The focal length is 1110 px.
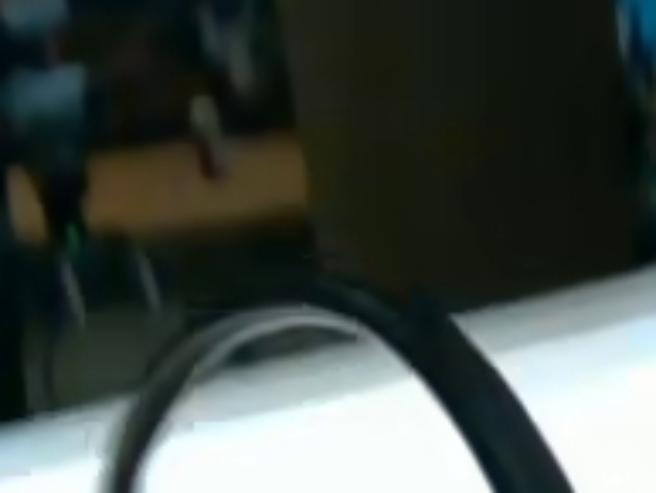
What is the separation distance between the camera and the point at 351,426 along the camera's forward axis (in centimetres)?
55.4

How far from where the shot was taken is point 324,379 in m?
0.55

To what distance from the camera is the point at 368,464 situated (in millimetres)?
559

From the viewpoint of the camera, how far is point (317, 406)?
0.55 meters

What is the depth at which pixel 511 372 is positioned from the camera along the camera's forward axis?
57.7 cm

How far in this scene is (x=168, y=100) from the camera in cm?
245.2

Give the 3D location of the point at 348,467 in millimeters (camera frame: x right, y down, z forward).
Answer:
(11, 110, 557)

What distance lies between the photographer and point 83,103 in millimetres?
2417

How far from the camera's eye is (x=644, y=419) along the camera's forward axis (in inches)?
23.67

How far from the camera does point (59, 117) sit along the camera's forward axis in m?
2.41
